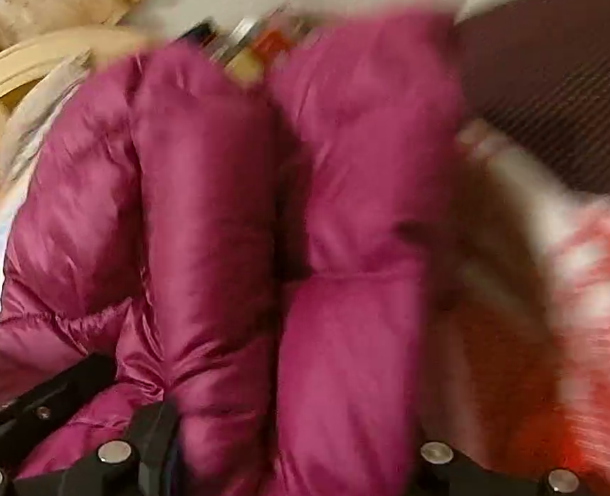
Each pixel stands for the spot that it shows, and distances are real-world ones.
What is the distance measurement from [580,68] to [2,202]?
1.87 m

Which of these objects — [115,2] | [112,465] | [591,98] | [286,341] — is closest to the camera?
[112,465]

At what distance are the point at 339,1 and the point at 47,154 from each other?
5.606 feet

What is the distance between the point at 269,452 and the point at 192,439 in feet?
0.06

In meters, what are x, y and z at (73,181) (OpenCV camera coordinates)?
(-0.091, -0.027, 0.156)

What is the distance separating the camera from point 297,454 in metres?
0.08

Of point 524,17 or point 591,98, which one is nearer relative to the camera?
point 591,98

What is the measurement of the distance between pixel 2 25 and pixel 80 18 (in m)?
0.38

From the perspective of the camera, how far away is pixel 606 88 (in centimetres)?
14.1

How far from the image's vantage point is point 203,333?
0.10 meters

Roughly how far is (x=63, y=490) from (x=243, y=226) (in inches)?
2.86

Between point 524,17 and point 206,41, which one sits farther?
point 206,41

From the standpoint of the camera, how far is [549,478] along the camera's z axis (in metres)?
0.07

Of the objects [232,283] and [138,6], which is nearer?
[232,283]

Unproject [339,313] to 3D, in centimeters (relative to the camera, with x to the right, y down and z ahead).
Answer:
(0.7, 1.4, 9.3)

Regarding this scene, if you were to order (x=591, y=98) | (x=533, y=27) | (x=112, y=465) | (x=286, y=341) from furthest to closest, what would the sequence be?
(x=533, y=27), (x=591, y=98), (x=286, y=341), (x=112, y=465)

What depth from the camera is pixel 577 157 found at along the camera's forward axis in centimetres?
13.5

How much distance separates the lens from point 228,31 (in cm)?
180.0

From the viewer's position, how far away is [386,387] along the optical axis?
0.262 ft

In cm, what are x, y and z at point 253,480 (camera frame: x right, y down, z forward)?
(-1.0, 4.7, 8.0)

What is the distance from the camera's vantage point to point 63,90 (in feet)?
4.70

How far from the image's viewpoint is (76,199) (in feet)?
0.50

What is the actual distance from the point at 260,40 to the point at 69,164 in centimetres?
183.8
